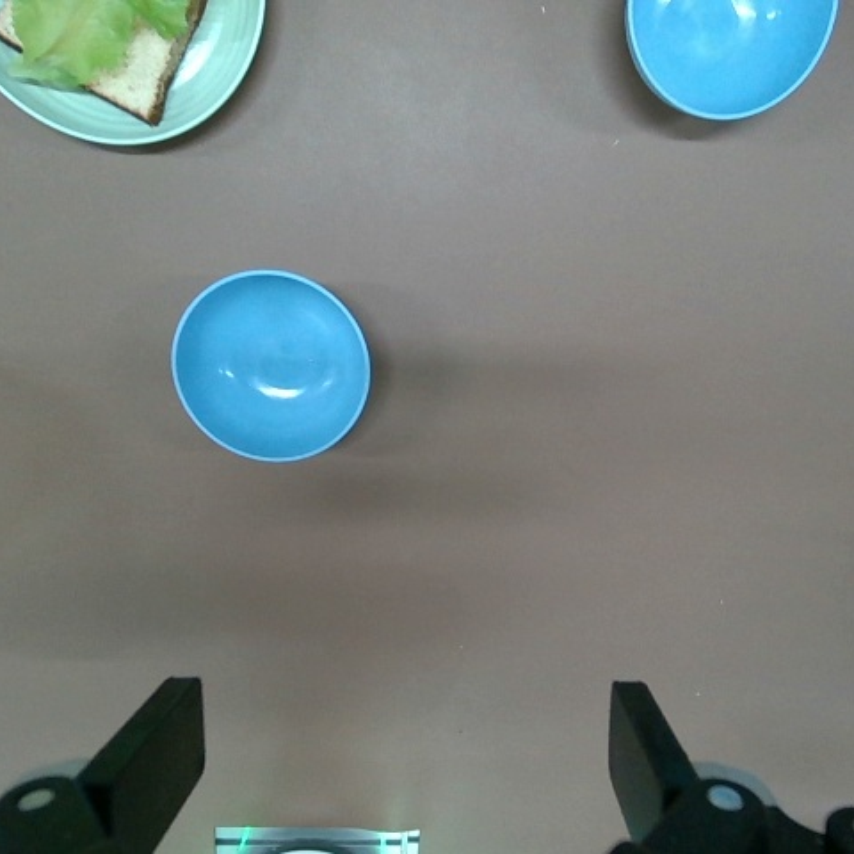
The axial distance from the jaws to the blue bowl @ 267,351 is 13.6 inches.
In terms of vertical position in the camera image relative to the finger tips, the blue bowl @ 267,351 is further up.
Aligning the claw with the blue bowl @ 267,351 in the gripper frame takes 4.9 inches to the left and 3.7 inches up.
